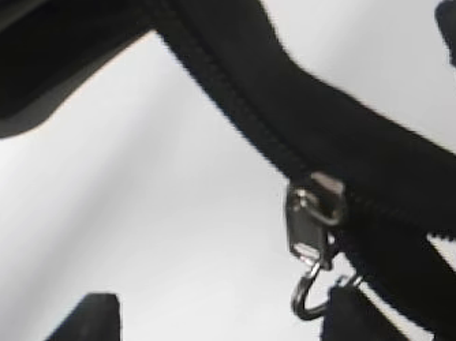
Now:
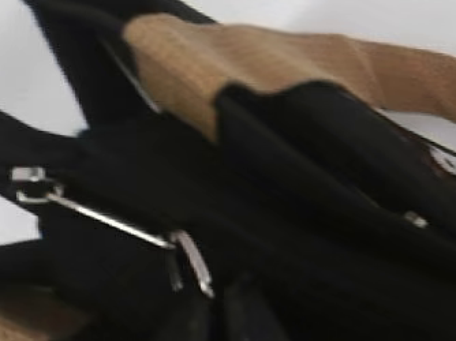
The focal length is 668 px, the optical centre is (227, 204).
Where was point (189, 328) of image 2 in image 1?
on the gripper
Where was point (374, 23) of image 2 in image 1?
out of view
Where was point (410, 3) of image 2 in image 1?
out of view
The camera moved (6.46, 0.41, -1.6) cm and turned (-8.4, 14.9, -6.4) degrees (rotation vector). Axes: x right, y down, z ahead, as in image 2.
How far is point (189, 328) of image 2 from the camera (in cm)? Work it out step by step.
In image 1: it moves with the camera, so can't triangulate
Estimated depth ≈ 10.0 cm
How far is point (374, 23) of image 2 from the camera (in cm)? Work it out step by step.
In image 1: out of view, so can't triangulate
Estimated depth ≈ 30.1 cm
